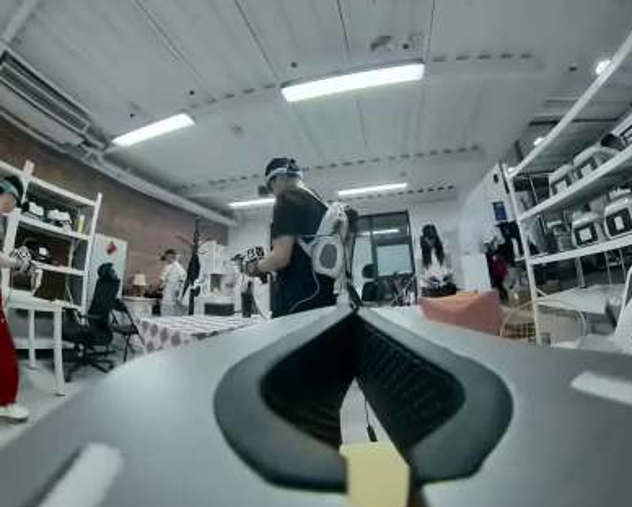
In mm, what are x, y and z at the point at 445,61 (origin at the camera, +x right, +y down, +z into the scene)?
(1129, -1646, 1522)

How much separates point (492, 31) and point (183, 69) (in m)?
2.711

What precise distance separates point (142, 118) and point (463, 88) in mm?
3455

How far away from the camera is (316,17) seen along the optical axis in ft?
4.132

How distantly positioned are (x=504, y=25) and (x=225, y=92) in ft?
8.627

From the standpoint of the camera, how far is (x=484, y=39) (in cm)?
124.5

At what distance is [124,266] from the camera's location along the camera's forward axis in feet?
11.721

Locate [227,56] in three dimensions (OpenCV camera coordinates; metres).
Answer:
(-0.806, -1.577, 1.581)

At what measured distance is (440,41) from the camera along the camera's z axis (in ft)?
4.379

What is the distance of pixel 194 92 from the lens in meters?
1.923

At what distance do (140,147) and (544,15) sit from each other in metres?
4.491

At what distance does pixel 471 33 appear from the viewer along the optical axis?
1.209m

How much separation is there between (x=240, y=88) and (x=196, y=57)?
525 mm

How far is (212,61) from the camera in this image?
5.251 feet

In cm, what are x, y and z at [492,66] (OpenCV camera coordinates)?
(162.1, -164.3, 145.3)

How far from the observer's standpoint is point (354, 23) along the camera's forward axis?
4.207ft

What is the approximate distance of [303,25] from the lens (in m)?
1.333
